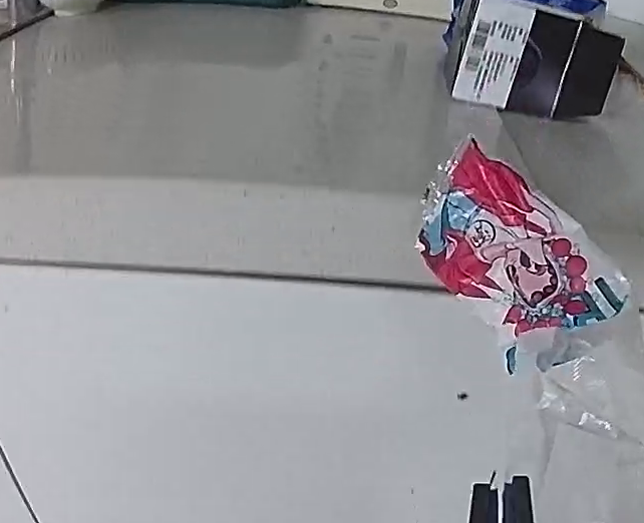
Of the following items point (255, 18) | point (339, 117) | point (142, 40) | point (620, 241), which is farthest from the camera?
point (255, 18)

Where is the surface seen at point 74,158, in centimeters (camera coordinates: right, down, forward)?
(-13.6, -5.7, 31.4)

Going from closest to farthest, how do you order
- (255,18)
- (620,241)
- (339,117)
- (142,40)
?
(620,241), (339,117), (142,40), (255,18)

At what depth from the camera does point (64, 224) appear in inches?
12.20

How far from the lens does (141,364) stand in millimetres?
371

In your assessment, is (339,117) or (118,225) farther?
(339,117)

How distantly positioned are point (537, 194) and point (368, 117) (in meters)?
0.192

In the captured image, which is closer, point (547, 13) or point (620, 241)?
point (620, 241)

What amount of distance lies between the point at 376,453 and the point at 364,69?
0.297m

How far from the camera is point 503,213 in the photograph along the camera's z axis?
0.216m

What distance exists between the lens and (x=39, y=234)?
0.314 meters

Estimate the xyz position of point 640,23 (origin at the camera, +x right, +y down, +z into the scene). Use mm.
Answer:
(432, -364, 771)

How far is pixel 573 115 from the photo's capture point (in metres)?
0.426

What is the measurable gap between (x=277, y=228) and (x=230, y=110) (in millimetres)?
114

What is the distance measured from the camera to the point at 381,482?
43.6 cm

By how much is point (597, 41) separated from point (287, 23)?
0.339m

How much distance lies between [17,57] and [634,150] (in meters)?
0.537

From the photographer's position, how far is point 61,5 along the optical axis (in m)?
0.651

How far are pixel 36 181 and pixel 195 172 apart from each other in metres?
0.087

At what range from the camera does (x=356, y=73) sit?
47.4cm

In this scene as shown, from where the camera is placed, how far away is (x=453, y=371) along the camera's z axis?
1.179 ft

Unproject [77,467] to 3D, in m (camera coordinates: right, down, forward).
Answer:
(-0.203, 0.151, 0.450)

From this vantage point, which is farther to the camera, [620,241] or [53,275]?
[53,275]
